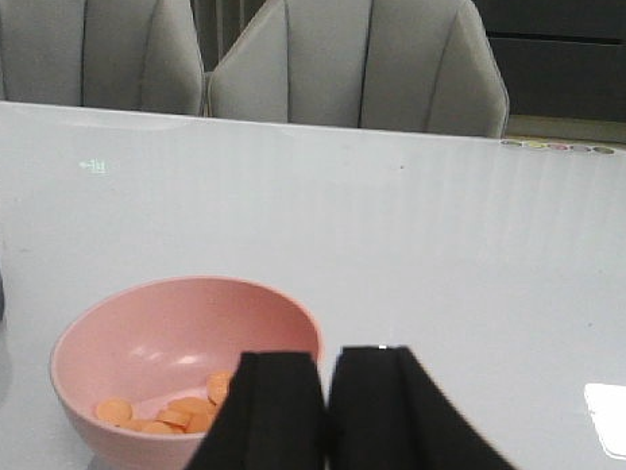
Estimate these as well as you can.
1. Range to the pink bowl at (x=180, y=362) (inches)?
16 in
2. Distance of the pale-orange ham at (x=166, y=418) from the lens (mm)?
353 mm
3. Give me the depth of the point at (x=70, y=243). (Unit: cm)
56 cm
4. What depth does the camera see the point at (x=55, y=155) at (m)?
0.75 m
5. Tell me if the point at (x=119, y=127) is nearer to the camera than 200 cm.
yes
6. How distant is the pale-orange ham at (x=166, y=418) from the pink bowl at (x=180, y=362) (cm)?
6 cm
